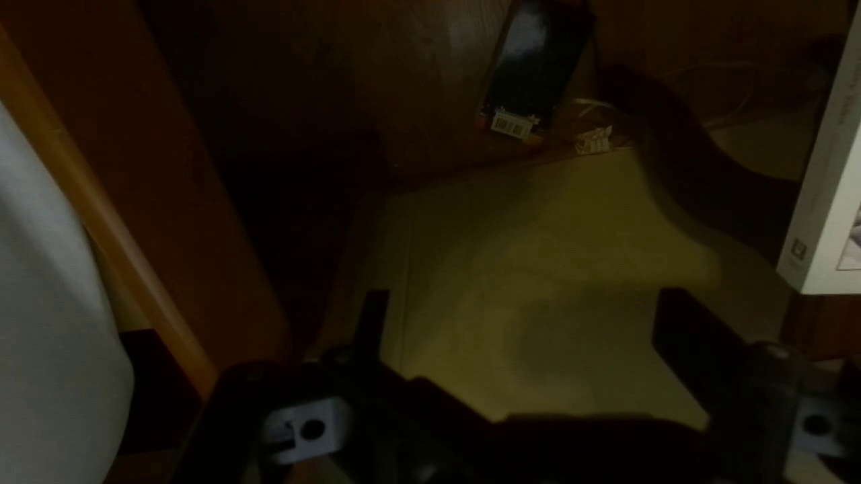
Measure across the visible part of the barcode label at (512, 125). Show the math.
True size ~ 5.9 cm
Edge pixels: (493, 119), (530, 131)
Apparent size = sqrt((530 - 493)**2 + (131 - 119)**2) = 39 px
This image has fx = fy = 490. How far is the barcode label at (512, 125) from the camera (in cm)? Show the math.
Distance from the camera = focal length * true size / apparent size = 490 * 5.9 / 39 = 74.1 cm
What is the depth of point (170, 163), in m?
0.268
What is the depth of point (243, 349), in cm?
31.5
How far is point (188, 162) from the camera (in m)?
0.284
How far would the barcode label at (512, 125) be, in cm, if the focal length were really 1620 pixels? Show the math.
Distance from the camera = focal length * true size / apparent size = 1620 * 5.9 / 39 = 245.1 cm
